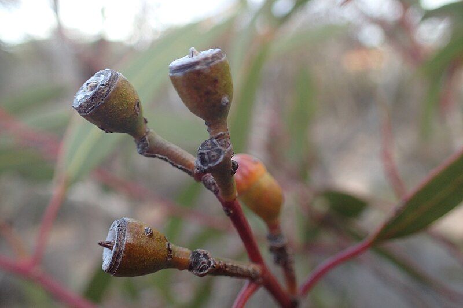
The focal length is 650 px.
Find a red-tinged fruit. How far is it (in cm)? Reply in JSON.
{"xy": [258, 188], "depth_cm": 10.9}
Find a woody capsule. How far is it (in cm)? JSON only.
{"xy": [161, 254], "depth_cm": 9.6}
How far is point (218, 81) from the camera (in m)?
0.091
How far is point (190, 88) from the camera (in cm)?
9.0
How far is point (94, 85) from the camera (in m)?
0.094
